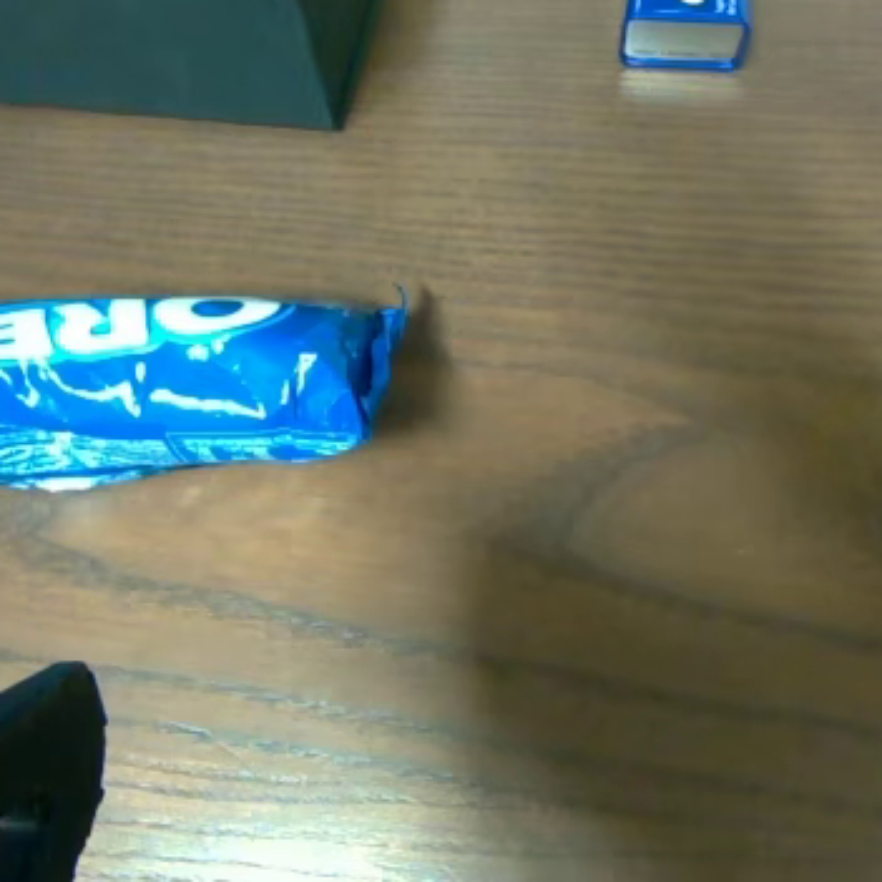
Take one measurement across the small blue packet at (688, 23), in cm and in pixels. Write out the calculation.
True size ~ 3.7 cm
Opposite edges: (624, 23), (747, 23)
Apparent size = 747 - 624 = 123 px
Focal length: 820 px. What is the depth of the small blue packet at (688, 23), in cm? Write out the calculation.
Depth = focal length * true size / apparent size = 820 * 3.7 / 123 = 24.7 cm
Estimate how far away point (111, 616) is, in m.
0.206
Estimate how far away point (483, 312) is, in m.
0.235
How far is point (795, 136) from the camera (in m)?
0.254
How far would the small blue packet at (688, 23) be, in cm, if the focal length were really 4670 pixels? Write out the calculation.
Depth = focal length * true size / apparent size = 4670 * 3.7 / 123 = 140.5 cm
